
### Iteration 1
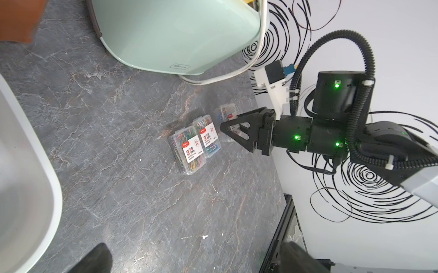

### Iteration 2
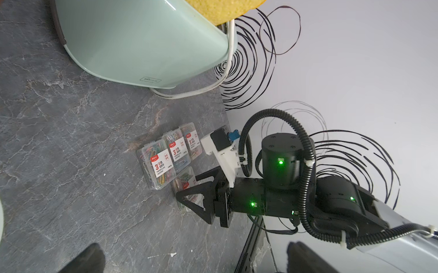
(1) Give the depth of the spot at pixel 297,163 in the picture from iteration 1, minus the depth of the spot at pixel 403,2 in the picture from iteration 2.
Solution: 0.188 metres.
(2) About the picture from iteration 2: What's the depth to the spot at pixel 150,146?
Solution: 0.311 metres.
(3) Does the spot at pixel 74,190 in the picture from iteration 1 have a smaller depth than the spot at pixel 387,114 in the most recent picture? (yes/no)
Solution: Yes.
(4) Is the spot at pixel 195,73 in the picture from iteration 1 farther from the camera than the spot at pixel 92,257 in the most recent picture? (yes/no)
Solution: Yes.
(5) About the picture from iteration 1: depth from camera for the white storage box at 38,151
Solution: 0.128 metres.
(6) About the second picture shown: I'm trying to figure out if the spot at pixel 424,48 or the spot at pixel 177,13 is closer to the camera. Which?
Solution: The spot at pixel 177,13.
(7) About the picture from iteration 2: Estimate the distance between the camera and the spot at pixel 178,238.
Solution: 0.350 metres.
